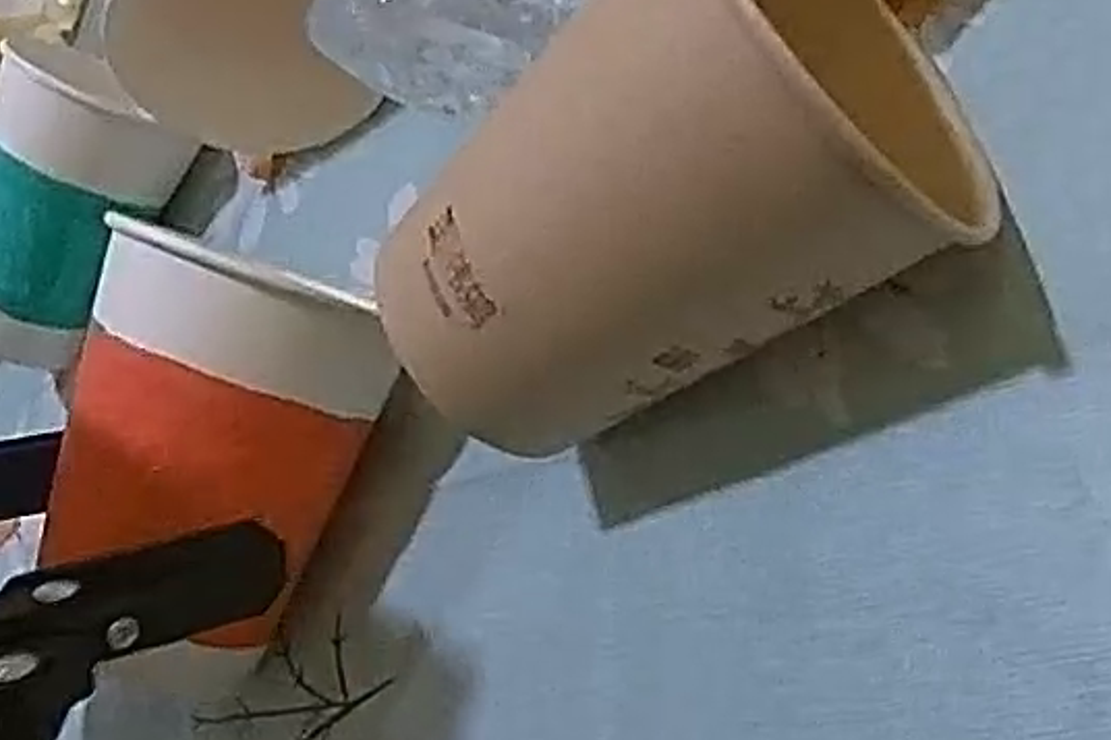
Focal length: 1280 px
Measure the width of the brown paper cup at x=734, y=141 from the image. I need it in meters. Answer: ~0.056 meters
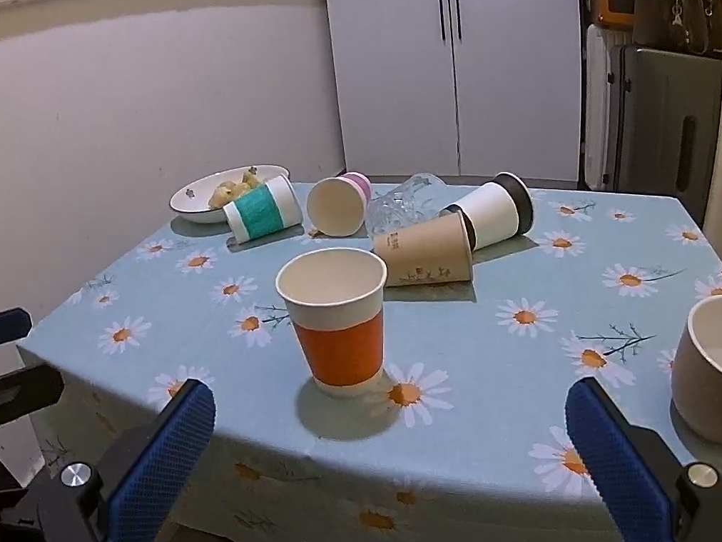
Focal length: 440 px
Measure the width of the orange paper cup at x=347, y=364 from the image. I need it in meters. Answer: ~0.058 meters
